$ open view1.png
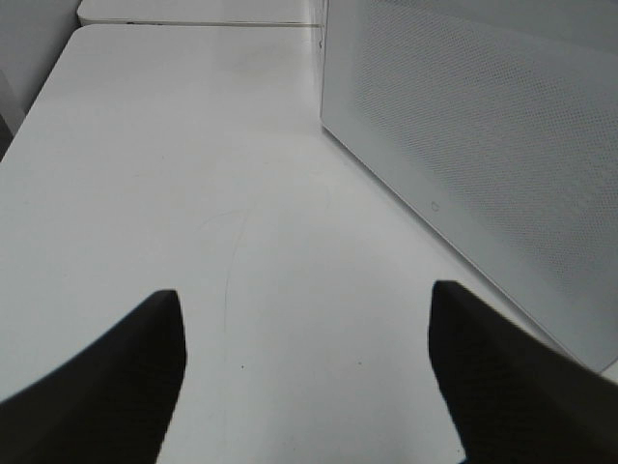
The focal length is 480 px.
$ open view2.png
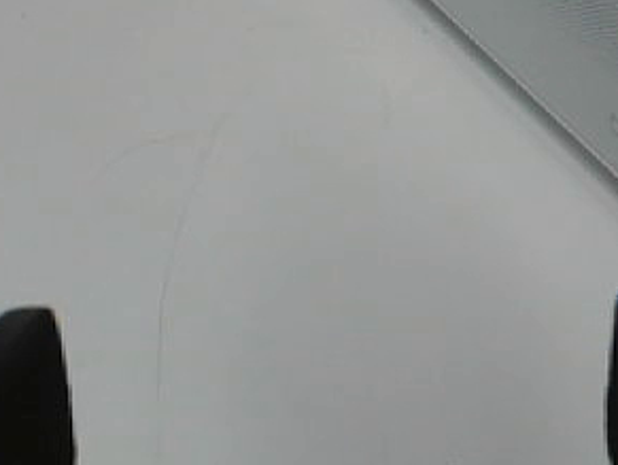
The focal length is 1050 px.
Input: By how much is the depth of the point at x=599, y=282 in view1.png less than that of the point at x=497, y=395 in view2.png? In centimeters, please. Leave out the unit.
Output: 8.5
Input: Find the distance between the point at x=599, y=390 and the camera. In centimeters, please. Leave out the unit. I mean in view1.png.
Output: 7.2
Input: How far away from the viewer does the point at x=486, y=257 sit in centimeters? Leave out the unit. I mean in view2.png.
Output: 43.1
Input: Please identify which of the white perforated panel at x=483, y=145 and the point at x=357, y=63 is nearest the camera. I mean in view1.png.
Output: white perforated panel at x=483, y=145
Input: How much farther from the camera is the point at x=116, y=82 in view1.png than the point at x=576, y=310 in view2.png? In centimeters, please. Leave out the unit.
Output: 18.6
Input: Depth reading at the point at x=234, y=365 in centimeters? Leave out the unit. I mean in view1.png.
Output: 37.0
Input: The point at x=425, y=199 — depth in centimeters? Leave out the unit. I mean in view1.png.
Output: 43.7
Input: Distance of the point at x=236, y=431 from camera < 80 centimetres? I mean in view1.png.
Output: Yes
